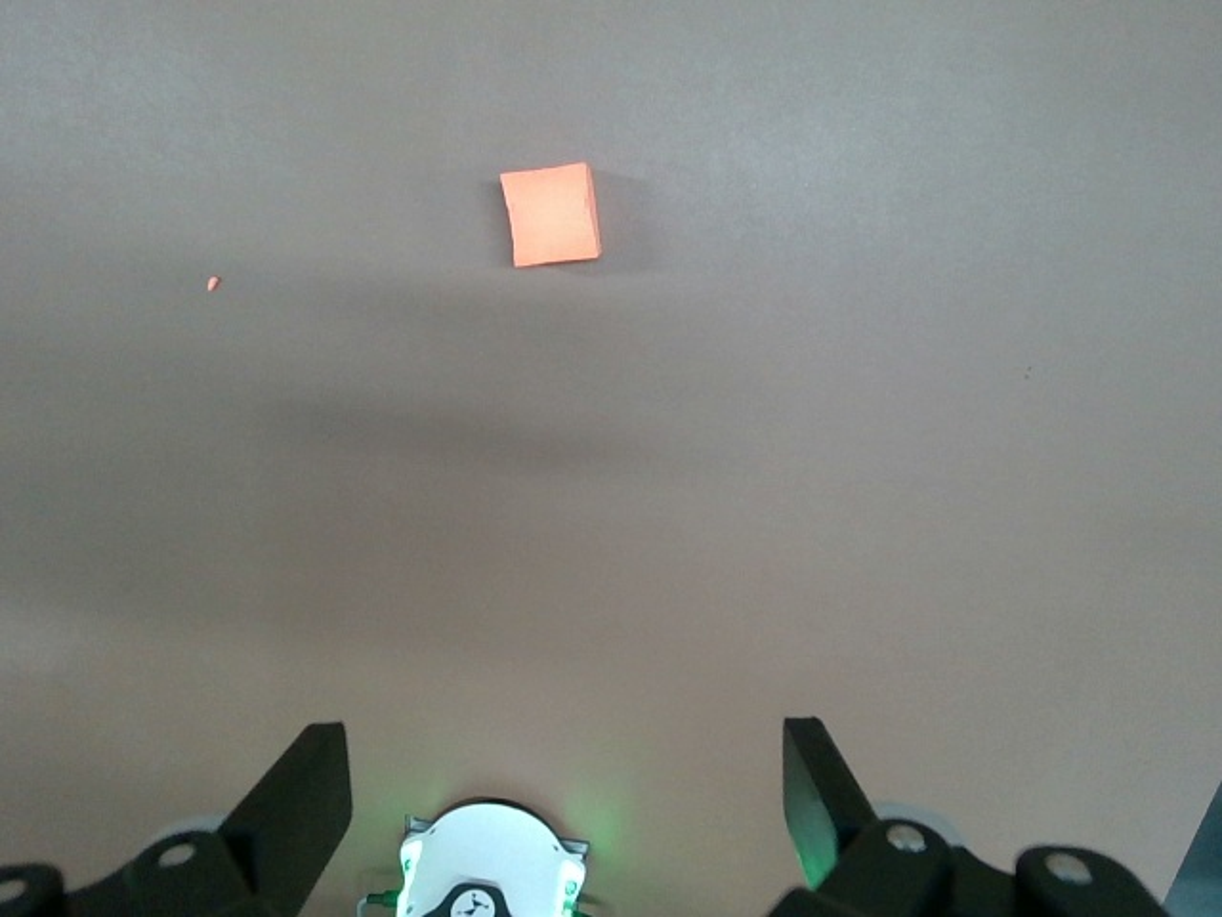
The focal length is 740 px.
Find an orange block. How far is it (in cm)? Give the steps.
Position in the image: (554, 214)
Edge pixels: (545, 169), (557, 260)
Span in pixels = sqrt((557 - 545)**2 + (260 - 169)**2) = 92 px
True span ~ 6.3 cm
Distance = focal length * true span / span in pixels = 740 * 6.3 / 92 = 50.7 cm
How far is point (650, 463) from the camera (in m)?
0.615
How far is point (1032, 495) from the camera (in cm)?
60.8
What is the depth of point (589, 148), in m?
0.542
